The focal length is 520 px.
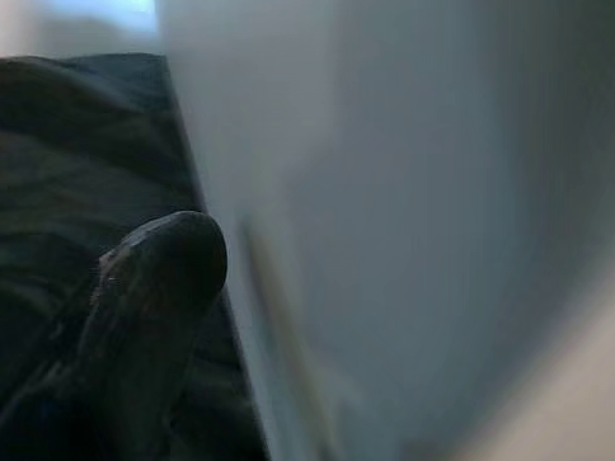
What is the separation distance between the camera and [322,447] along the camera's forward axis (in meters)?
0.098

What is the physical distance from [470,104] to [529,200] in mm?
11

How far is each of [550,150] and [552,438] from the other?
0.107 feet

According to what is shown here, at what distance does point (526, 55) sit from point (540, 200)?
1.4 cm

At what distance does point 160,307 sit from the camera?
7.2 cm

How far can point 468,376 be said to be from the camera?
6.0 centimetres

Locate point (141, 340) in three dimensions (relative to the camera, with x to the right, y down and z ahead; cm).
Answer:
(-2.1, 1.4, 6.7)

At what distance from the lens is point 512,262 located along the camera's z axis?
0.053m

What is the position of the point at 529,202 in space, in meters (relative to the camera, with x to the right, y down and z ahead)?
(0.022, -0.003, 0.049)

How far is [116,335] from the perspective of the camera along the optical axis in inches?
2.51

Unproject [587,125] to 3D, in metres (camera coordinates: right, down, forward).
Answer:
(0.025, -0.009, 0.044)

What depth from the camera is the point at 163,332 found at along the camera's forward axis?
0.071m

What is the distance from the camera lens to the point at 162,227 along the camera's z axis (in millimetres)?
87

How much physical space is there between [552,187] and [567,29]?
0.047 ft

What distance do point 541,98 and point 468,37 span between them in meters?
0.011

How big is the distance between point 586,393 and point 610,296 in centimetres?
1.2

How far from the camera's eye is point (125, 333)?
65 millimetres

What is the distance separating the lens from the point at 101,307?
0.211 feet
